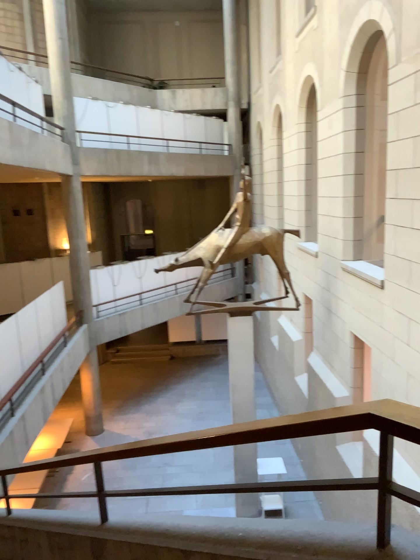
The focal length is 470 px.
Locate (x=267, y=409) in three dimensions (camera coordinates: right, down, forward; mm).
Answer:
(249, 582, 2012)

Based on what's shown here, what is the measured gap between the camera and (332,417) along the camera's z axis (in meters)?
1.42

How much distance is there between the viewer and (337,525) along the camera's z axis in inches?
63.4

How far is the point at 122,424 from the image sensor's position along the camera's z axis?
2.47 m

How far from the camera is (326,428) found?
1441mm

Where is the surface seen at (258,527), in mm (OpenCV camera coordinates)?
(184, 952, 1757)

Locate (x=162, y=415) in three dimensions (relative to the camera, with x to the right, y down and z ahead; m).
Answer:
(-0.24, 0.72, 2.37)

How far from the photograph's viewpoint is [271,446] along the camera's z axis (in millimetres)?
1787

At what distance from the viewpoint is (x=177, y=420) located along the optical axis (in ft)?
7.42

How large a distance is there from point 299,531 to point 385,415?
61 centimetres

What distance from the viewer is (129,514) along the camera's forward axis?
9.03 feet

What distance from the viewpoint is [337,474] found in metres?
1.60

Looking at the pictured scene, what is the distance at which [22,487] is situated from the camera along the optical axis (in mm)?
3523

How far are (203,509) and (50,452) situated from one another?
1.52 m
